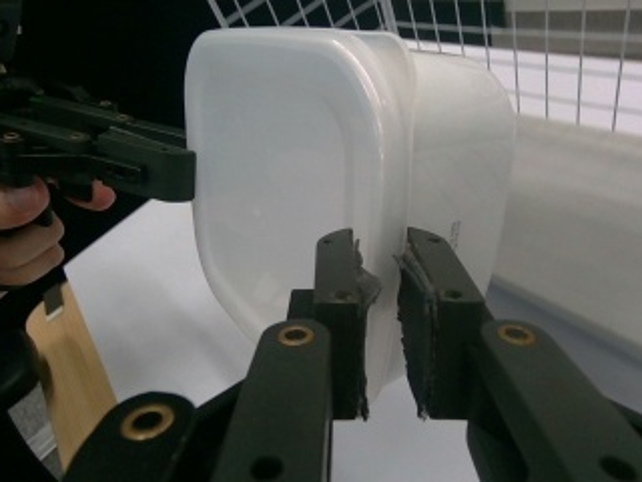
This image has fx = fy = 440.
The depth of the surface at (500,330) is 7.1 centimetres.
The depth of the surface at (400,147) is 9.9 centimetres.
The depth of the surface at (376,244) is 10.3 centimetres.
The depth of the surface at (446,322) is 7.5 centimetres.
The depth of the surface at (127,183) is 19.1 centimetres.
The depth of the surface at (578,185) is 28.8 centimetres.
